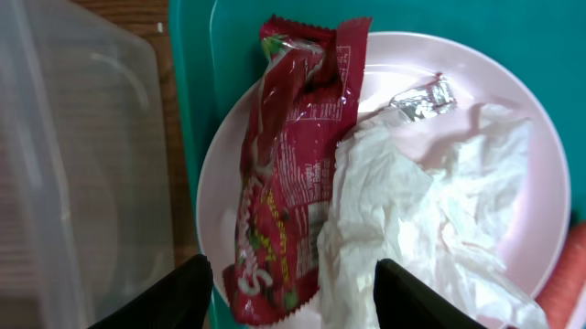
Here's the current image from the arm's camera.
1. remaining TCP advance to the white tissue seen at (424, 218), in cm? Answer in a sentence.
The approach depth from the fingertips to the white tissue seen at (424, 218) is about 5.9 centimeters.
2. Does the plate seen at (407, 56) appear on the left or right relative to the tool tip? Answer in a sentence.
To line up with the plate seen at (407, 56), the gripper must shift right.
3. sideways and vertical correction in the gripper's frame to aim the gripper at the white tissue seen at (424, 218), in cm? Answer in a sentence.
To center the white tissue seen at (424, 218) on the tool axis, the gripper moves 7.0 centimeters to the right and 2.3 centimeters down.
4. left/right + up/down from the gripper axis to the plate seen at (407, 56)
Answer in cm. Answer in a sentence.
The alignment correction needed for the plate seen at (407, 56) in the end effector's frame is 5.5 centimeters to the right and 5.7 centimeters up.
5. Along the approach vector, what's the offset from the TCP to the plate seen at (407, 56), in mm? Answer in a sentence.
Along the tool axis, the plate seen at (407, 56) sits beyond the tool tip by 79 millimeters.
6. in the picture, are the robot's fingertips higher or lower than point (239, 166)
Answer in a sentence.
The robot's fingertips are lower in the picture.
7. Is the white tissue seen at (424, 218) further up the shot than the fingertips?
Yes.
